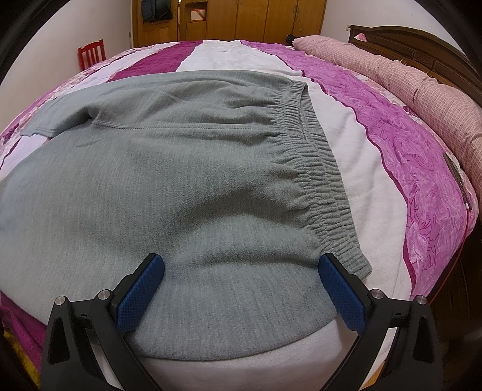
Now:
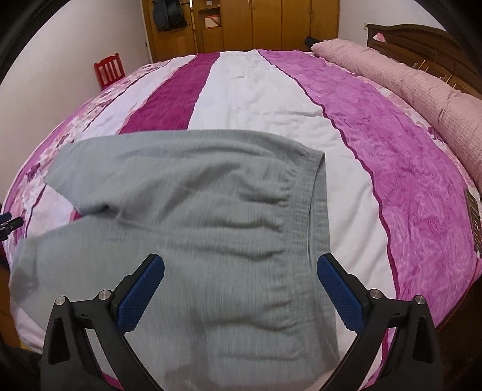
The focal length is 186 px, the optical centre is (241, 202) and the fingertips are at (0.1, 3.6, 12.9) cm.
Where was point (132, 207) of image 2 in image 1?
[113, 110]
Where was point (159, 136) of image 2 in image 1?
[146, 76]
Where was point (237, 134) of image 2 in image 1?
[223, 72]
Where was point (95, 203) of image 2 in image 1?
[72, 114]
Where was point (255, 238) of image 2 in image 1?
[247, 126]
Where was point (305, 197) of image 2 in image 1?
[293, 104]
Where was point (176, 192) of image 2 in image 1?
[162, 98]
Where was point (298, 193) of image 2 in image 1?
[286, 101]
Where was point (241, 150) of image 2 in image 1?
[227, 81]
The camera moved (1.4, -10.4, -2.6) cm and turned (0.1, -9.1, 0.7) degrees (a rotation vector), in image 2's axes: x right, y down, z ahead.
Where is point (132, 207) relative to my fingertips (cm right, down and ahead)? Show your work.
Match in image 1: (113, 110)
Lens distortion: too large to triangulate
Depth by eye ≈ 19.0 cm
Right of the camera ≈ -12.6 cm
Down from the camera ≈ 0.7 cm
Offset = (right, down, depth) - fingertips = (-12.6, 0.7, 19.0) - (0.1, 3.6, 12.9) = (-12.7, -2.9, 6.1) cm
Between the fingers? no
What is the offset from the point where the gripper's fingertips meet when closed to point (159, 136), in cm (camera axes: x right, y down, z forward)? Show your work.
Match in image 1: (146, 76)
Lens distortion: too large to triangulate
Depth by eye ≈ 29.3 cm
Right of the camera ≈ -14.5 cm
Down from the camera ≈ -11.7 cm
Offset = (right, down, depth) - fingertips = (-14.5, -11.7, 29.3) - (0.1, 3.6, 12.9) = (-14.6, -15.3, 16.4) cm
Between the fingers? no
